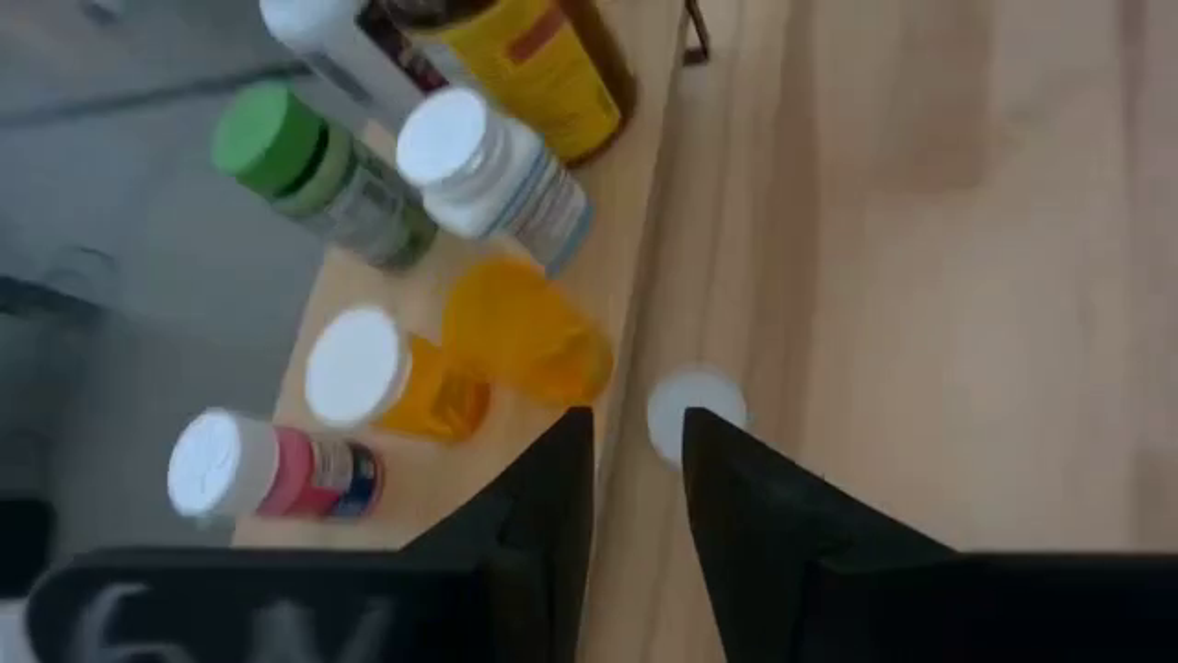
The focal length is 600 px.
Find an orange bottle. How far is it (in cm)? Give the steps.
Location: (518, 330)
Edges: (504, 379), (557, 289)
Span in pixels = √((557 - 504)² + (379 - 289)²) = 104 px
Physical span ≈ 3.7 cm
Depth = focal length · physical span / span in pixels = 600 · 3.7 / 104 = 21.3 cm
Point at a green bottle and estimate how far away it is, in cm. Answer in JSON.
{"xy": [288, 153], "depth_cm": 23.9}
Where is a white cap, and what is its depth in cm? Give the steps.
Location: (223, 466)
Edges: (170, 463), (277, 463)
Span in pixels = 277 - 170 = 107 px
Physical span ≈ 3.9 cm
Depth = focal length · physical span / span in pixels = 600 · 3.9 / 107 = 21.9 cm
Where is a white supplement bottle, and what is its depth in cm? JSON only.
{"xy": [501, 192], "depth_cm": 22.1}
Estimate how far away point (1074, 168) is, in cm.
24.3
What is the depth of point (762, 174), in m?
0.299
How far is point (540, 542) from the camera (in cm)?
6.1
